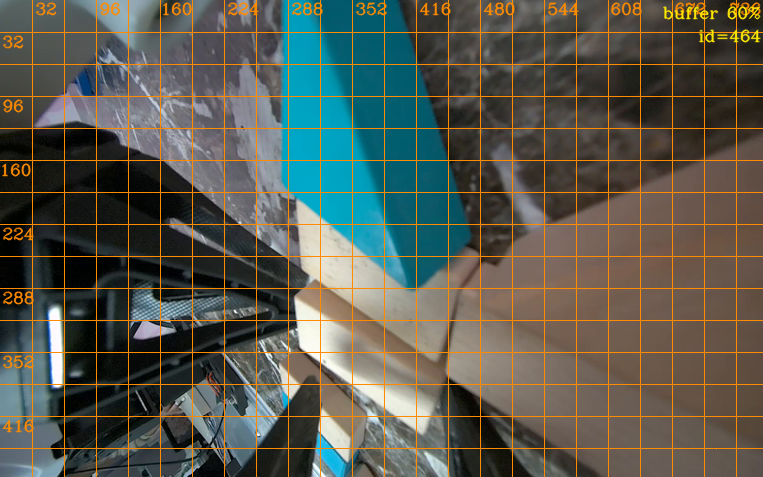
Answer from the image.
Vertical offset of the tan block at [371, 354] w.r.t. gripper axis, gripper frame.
Up by 0.016 m.
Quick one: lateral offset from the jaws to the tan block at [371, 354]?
Left by 0.003 m.
